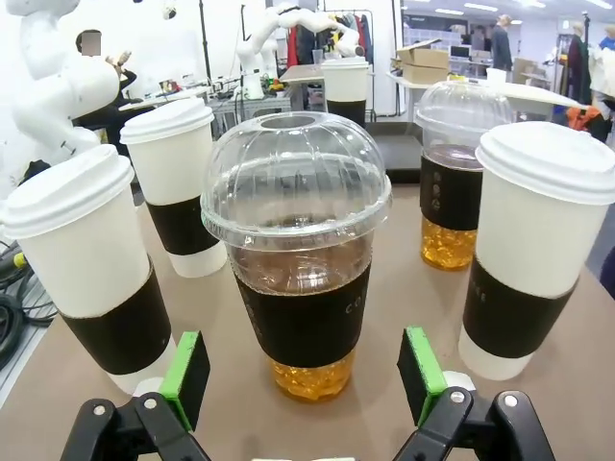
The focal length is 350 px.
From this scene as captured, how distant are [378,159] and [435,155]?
0.15 metres

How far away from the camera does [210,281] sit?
34.1 cm

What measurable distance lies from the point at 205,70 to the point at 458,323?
2.62 metres

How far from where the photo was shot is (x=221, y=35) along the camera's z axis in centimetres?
225.6

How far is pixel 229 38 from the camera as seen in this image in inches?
90.73

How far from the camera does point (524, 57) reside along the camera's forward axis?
457.3 cm

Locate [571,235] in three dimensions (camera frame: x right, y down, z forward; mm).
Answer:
(131, -2, 138)

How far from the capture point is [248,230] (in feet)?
0.43

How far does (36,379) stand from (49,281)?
0.16m

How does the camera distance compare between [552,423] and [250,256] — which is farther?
[552,423]

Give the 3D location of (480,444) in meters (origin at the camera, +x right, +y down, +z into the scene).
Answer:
(0.053, 0.063, 0.084)

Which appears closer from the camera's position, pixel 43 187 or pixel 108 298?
pixel 43 187

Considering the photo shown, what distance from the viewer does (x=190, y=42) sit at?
2177 mm

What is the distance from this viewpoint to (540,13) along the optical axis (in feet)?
13.15

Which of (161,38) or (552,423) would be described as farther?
(161,38)

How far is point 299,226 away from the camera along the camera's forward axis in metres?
0.13

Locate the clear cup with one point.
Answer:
(295, 251)

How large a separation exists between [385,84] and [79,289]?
14.987ft
